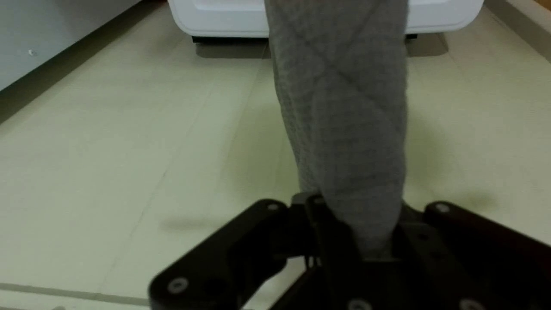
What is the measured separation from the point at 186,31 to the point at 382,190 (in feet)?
2.081

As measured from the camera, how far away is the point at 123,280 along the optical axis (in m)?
0.349

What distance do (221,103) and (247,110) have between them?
0.060 meters

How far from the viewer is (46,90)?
698 mm

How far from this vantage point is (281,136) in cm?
52.9

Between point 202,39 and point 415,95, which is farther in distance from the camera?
point 202,39

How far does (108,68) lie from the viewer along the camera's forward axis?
0.764 m

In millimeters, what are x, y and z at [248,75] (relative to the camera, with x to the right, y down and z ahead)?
(-65, -177, 695)

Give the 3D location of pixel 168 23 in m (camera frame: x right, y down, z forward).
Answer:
(-0.343, -0.414, 0.985)

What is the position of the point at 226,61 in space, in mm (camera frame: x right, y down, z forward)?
(-124, -225, 752)

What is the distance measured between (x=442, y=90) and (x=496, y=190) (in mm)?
256

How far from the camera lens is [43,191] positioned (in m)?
0.461

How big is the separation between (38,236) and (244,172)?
274 millimetres

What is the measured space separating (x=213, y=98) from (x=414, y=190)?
408mm

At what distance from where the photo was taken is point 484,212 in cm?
39.0

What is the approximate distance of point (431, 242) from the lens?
0.325ft

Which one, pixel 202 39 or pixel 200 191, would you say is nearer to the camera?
pixel 200 191

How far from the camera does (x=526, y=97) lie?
0.568 meters

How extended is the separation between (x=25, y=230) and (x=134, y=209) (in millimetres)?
135

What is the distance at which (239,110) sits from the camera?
1.952ft

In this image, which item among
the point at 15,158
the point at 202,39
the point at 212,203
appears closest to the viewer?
the point at 212,203

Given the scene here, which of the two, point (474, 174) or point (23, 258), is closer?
point (23, 258)

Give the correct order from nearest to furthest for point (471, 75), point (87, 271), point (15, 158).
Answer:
1. point (87, 271)
2. point (15, 158)
3. point (471, 75)
